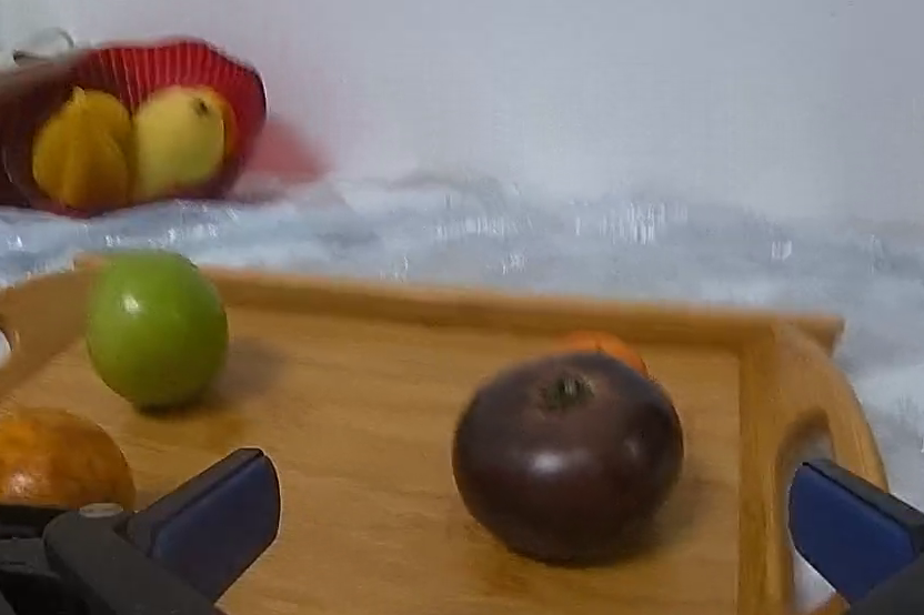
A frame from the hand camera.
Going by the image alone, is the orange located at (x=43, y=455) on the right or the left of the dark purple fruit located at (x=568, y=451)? left
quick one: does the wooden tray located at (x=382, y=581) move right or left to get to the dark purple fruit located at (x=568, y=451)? right
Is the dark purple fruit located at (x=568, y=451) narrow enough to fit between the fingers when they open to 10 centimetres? yes
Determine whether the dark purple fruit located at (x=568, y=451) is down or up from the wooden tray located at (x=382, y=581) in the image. up
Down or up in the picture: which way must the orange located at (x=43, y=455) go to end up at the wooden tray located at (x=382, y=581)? down
